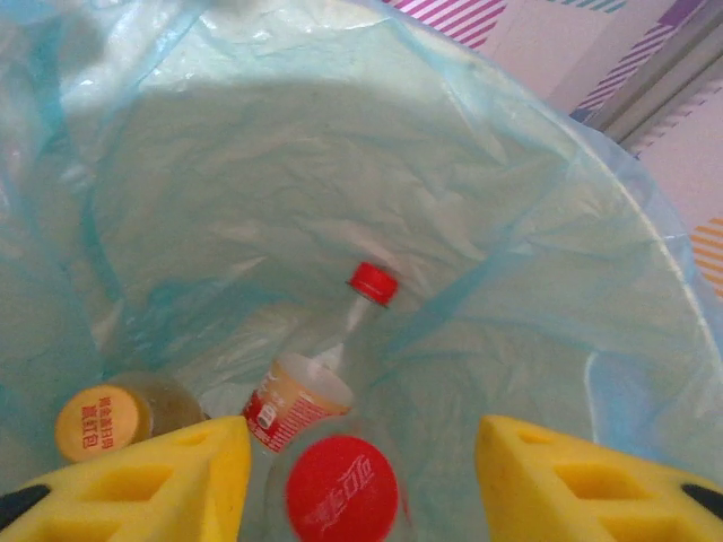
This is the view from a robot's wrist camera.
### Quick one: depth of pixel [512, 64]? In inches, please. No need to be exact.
~14 inches

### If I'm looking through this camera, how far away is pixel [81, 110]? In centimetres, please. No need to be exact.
~14 centimetres

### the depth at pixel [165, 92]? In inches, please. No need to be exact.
~6 inches

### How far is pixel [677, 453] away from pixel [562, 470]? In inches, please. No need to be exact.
~4 inches

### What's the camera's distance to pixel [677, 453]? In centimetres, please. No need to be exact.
~15 centimetres

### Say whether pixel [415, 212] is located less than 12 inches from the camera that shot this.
Yes

